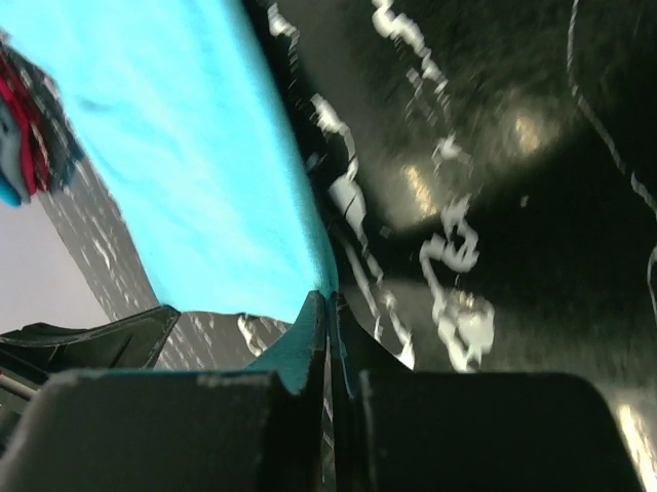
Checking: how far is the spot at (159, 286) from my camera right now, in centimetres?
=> approximately 29.6 centimetres
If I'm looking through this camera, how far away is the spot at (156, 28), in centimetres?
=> approximately 16.3 centimetres
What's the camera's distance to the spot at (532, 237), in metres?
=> approximately 0.104 metres
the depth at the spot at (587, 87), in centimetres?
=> approximately 8.1 centimetres
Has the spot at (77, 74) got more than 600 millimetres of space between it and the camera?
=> no
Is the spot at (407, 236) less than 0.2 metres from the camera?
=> yes
